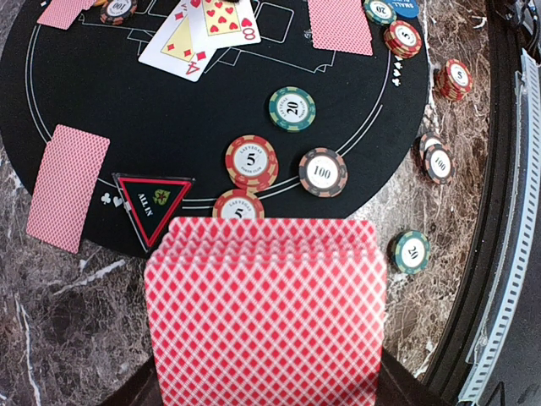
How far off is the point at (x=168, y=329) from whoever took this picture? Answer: ~67 millimetres
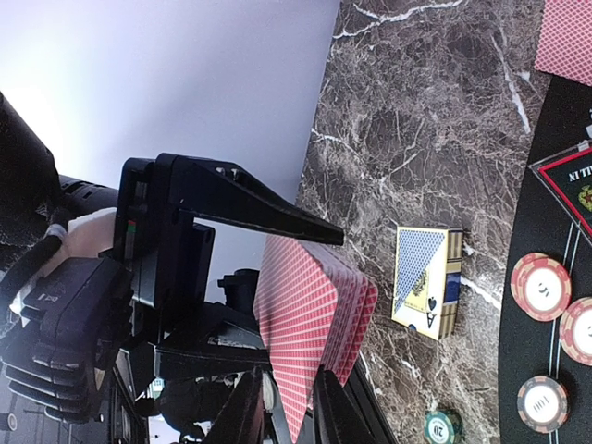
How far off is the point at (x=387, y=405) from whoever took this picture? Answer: ~307 millimetres
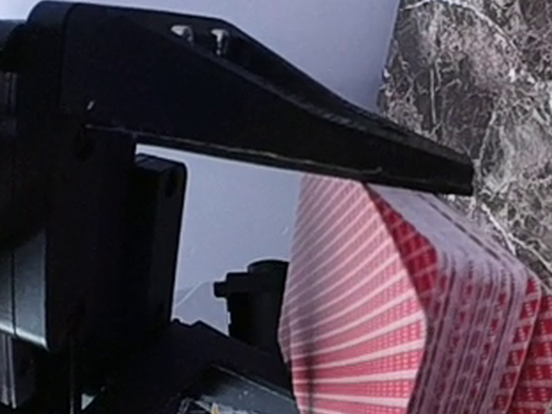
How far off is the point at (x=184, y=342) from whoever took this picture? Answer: ~172 millimetres
